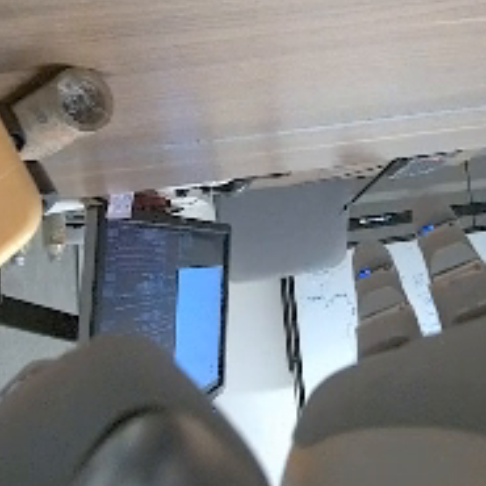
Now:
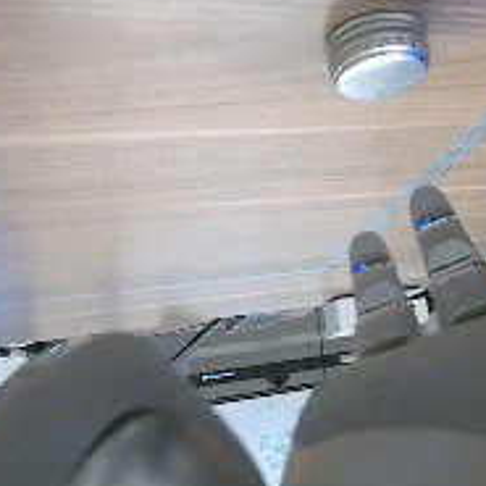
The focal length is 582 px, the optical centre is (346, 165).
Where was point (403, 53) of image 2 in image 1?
out of view
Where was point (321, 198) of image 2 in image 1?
out of view
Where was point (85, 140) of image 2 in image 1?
out of view
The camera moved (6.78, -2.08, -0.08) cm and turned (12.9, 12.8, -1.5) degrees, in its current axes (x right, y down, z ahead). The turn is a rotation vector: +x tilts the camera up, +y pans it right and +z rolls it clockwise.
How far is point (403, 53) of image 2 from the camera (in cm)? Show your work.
Match in image 1: out of view, so can't triangulate
Estimated depth ≈ 20.8 cm
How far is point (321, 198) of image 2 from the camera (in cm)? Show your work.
Match in image 1: out of view, so can't triangulate
Estimated depth ≈ 39.6 cm
